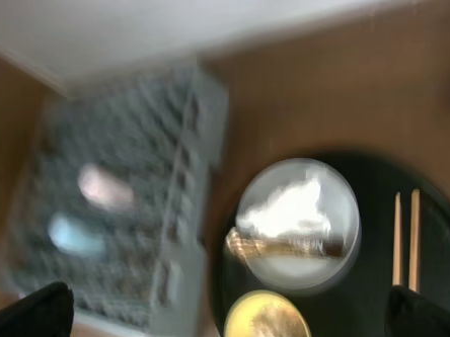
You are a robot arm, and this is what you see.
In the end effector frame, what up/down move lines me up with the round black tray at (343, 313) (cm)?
26.6 centimetres down
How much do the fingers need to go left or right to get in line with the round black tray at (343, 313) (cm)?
15.2 centimetres to the right
